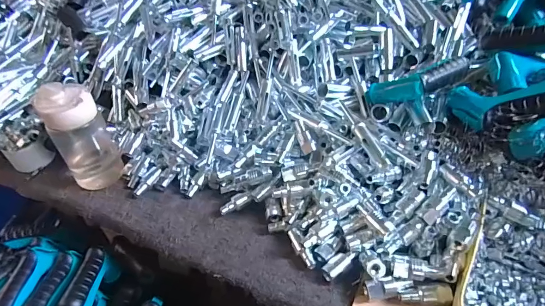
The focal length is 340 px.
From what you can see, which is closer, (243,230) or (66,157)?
(243,230)

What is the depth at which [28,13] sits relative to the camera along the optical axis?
79.3 centimetres

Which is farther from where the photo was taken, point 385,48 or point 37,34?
point 37,34

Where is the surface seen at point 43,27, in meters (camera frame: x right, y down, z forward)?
(-0.494, -0.271, 0.736)

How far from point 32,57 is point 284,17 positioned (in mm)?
546

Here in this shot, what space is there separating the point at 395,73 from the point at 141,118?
17.36 inches

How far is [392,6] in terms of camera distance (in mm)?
604

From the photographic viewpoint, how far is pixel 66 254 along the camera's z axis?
561 mm

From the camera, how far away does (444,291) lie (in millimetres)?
351

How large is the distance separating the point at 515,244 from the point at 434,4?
1.534 feet

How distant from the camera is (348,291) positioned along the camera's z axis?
1.261 feet

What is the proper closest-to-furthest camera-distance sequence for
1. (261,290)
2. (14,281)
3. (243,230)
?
(261,290) → (243,230) → (14,281)

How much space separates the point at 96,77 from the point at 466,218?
664 mm

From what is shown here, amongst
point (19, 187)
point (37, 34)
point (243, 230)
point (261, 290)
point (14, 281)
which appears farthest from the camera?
point (37, 34)

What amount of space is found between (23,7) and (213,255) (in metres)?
0.79

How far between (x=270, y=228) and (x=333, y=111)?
0.20 meters

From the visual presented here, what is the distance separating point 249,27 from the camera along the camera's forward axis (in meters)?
0.58

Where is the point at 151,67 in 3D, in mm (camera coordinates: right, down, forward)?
(-208, -146, 586)

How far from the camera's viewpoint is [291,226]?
1.422ft

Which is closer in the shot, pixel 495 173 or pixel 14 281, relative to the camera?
pixel 495 173

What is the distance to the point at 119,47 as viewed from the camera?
2.113ft

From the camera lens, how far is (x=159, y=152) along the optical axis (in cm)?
55.3

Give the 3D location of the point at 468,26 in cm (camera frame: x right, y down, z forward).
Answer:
(34.0, -21.9, 59.0)
